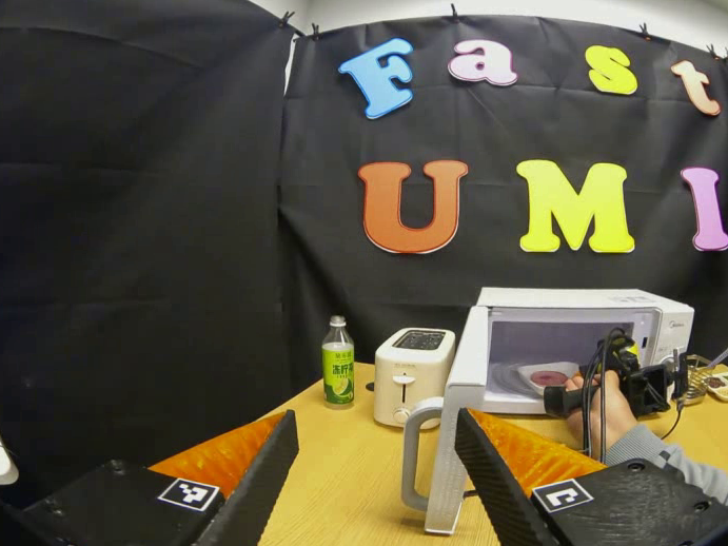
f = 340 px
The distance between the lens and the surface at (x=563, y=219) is 74.6 cm.
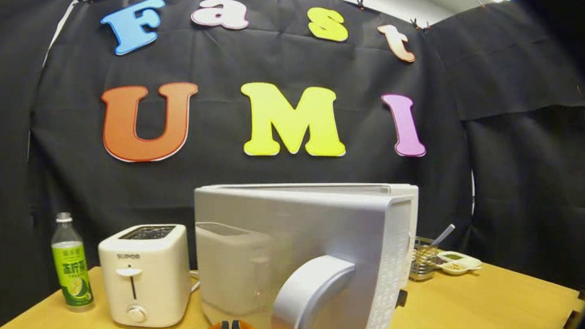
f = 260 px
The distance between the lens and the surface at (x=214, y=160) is 69.8 cm.
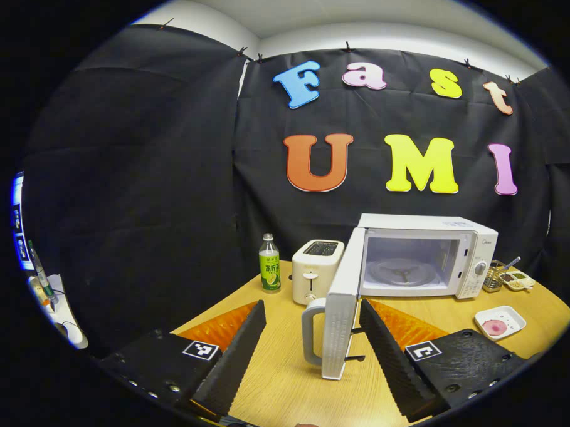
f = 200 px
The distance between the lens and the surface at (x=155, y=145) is 60.9 cm.
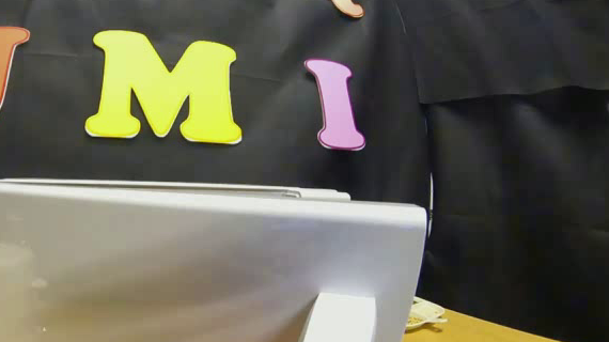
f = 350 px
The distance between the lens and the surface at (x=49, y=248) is 13.4 cm.
